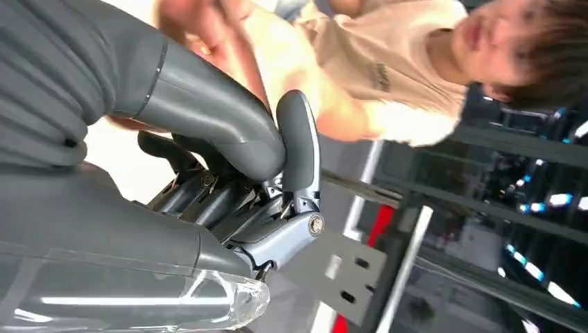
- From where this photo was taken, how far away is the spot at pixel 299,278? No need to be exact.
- Depth: 94 centimetres.
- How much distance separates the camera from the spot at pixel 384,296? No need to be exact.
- 79 centimetres from the camera.
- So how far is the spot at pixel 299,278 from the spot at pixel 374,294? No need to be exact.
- I get 24 centimetres.
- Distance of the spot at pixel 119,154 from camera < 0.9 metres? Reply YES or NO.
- YES
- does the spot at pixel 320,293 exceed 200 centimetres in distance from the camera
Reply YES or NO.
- NO
